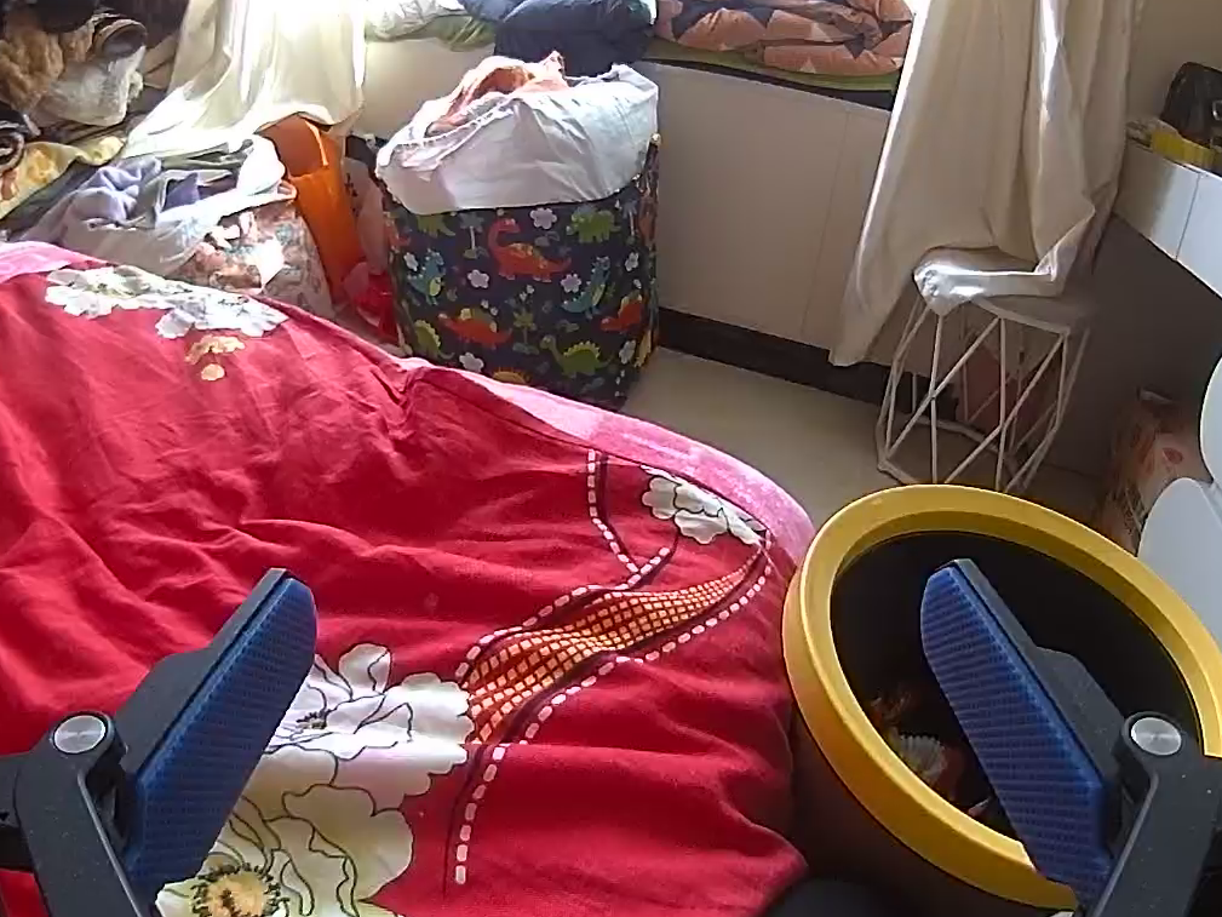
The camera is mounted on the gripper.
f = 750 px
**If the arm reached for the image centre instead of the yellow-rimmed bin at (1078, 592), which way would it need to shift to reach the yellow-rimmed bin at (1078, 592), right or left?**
right

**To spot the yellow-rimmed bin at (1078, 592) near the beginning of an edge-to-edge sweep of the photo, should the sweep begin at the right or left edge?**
right

